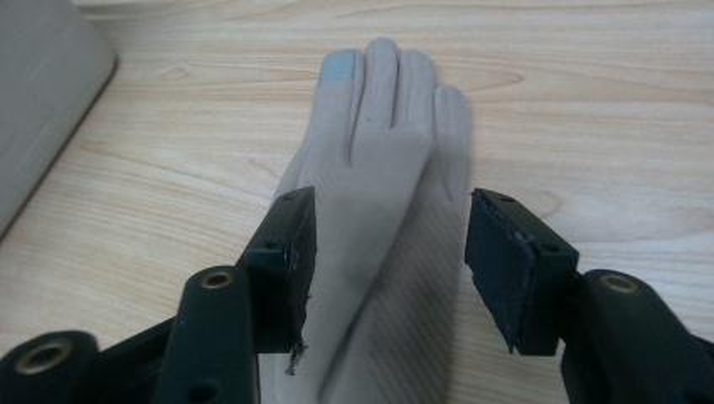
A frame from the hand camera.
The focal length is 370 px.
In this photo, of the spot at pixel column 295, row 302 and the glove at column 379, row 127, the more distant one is the glove at column 379, row 127.
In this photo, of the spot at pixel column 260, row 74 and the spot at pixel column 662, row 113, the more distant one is the spot at pixel column 260, row 74.
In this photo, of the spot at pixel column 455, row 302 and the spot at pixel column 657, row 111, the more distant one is the spot at pixel column 657, row 111.
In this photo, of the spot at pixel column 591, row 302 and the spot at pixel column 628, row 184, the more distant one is the spot at pixel column 628, row 184.
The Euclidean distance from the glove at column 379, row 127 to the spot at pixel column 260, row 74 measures 9.0 centimeters.
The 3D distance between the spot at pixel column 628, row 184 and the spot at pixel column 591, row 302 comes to 10.2 centimeters.
